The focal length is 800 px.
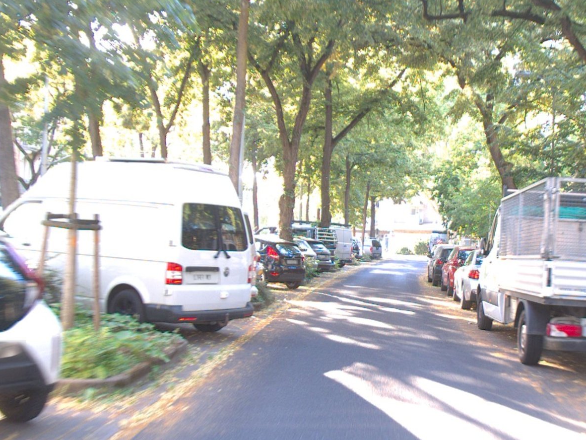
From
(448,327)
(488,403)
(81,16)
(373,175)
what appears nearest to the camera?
(488,403)

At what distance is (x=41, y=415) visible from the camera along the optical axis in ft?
21.4

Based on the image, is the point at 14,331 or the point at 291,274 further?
the point at 291,274

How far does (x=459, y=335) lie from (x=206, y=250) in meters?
4.55

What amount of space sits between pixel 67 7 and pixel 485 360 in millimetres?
6515

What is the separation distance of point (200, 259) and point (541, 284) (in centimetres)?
470

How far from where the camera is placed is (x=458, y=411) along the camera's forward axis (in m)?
7.08

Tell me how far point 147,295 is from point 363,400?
4.57 meters

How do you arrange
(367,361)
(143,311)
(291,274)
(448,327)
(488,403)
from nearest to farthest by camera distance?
1. (488,403)
2. (367,361)
3. (143,311)
4. (448,327)
5. (291,274)

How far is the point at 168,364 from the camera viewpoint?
9.22 m

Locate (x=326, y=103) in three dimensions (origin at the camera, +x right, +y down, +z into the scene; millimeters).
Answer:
(1635, -5334, 38444)

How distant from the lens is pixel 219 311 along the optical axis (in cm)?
1164

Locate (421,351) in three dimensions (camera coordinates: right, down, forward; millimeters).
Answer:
(1782, 1738, 10986)

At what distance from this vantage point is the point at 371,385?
8.43 meters

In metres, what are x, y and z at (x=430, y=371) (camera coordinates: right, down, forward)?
(1.61, 1.69, 9.22)

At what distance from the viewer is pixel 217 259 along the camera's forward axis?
38.0ft

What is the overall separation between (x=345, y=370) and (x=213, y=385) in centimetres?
178

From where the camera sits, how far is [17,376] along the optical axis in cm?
576

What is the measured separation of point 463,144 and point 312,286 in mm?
44871

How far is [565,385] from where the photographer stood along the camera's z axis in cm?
874

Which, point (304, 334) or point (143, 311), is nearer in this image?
point (143, 311)

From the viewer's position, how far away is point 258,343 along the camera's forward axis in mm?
11721

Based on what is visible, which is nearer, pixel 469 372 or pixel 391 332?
pixel 469 372
